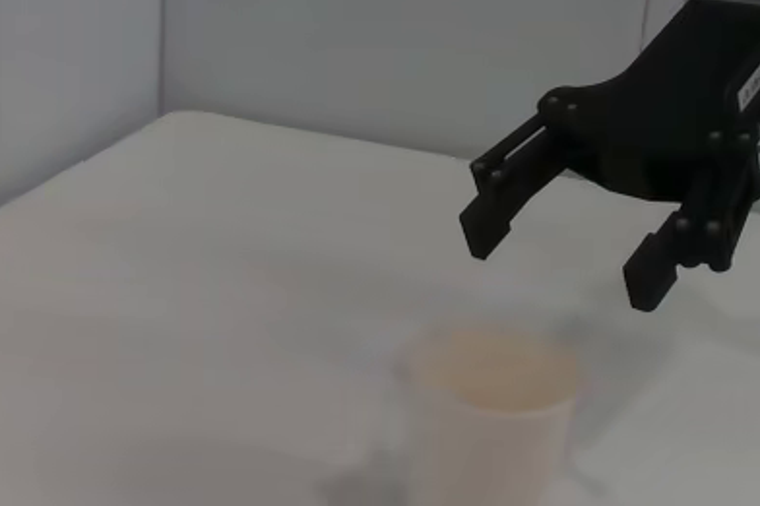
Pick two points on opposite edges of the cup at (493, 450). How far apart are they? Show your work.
Actual size ≈ 6.0 cm
Opposite edges: (408, 450), (563, 450)
Size in pixels = 563 - 408 = 155 px
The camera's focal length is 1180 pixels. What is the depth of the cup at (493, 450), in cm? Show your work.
Distance = focal length * actual size / size in pixels = 1180 * 6.0 / 155 = 45.7 cm
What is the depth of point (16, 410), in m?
0.54
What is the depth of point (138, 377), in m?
0.57
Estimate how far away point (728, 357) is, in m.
0.68
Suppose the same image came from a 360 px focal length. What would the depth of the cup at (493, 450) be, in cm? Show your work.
Distance = focal length * actual size / size in pixels = 360 * 6.0 / 155 = 13.9 cm
